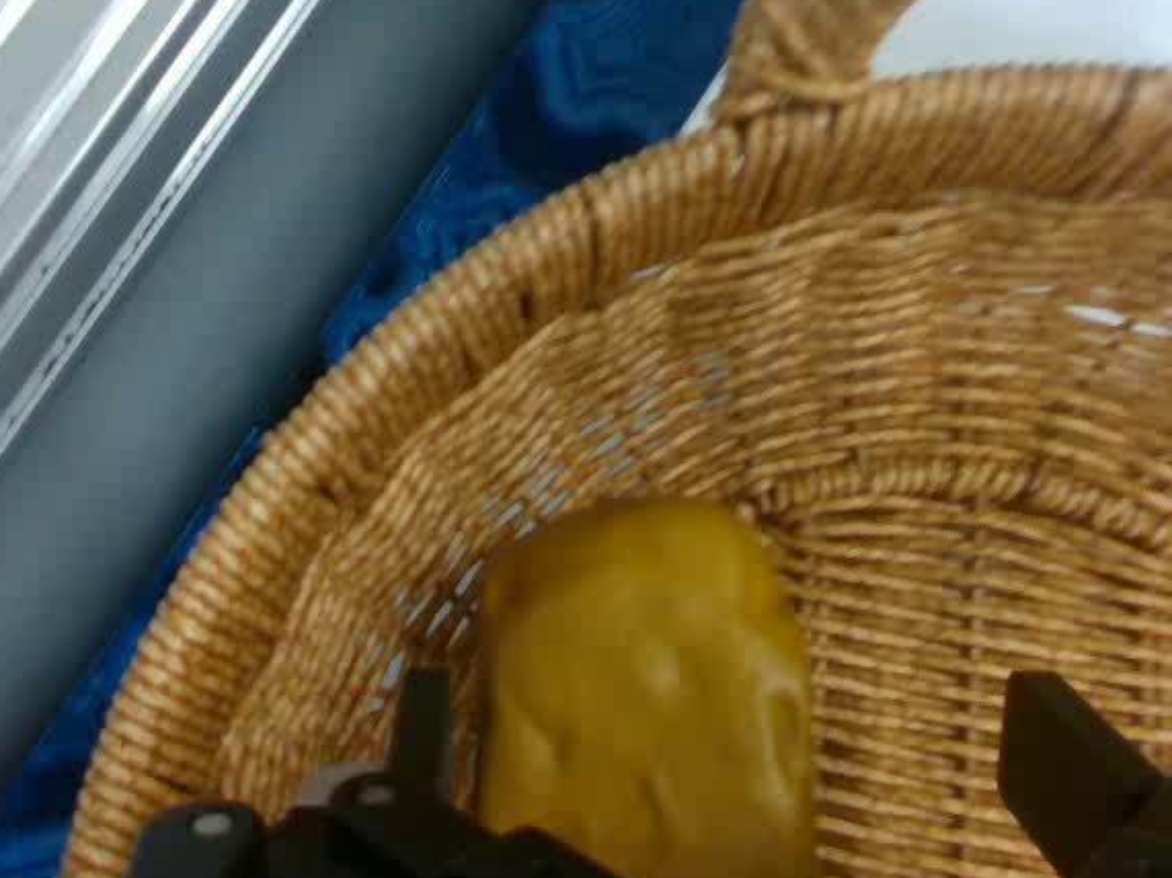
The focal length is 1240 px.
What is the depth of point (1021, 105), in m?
0.171
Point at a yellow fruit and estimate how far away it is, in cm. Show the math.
Pixel: (649, 733)
Endpoints: (488, 711), (808, 695)
Apparent size = sqrt((808 - 488)^2 + (711 - 695)^2) = 320 px
Physical size: about 4.7 cm
Distance from the camera = focal length * physical size / apparent size = 1240 * 4.7 / 320 = 18.2 cm
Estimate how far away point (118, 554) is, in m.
0.475
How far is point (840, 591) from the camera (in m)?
0.228
